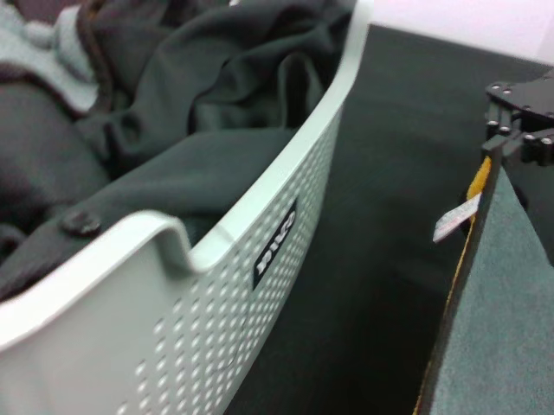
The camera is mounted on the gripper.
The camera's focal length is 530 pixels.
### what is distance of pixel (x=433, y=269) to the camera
42.2 cm

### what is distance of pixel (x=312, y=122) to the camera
26.5 cm

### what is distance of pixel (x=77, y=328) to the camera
13.3 cm

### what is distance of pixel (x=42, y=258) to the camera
13.5 cm

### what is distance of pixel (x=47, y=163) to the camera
20.3 cm

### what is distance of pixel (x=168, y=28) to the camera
32.9 cm

